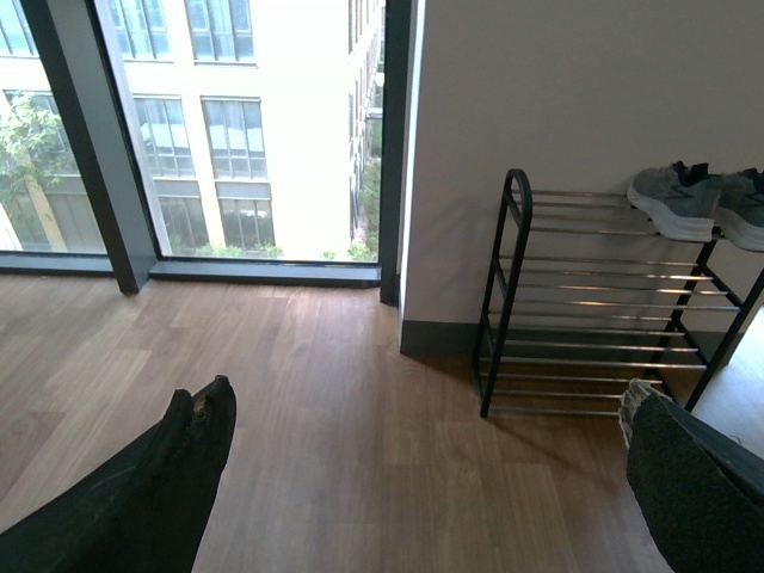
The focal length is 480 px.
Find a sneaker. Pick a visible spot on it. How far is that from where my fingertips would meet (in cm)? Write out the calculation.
Where the fingertips would meet: pixel (424, 393), depth ≈ 10.2 cm
Sneaker: pixel (677, 196), depth ≈ 72.3 cm
Ahead = object depth - fingertip depth = 72.3 - 10.2 = 62.1 cm
Right of the fingertips ≈ 44.2 cm
Down from the fingertips ≈ -16.9 cm
Total distance = √(ahead² + right² + down²) = √(62.1² + 44.2² + (-16.9)²) = 78.1 cm
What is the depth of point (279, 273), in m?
1.49
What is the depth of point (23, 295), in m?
1.43
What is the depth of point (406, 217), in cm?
102.7
